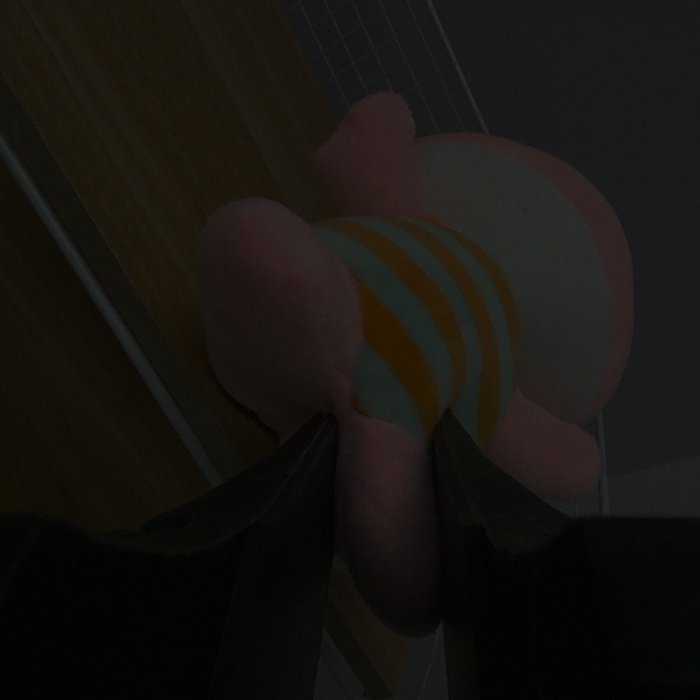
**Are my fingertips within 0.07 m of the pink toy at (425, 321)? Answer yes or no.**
Yes.

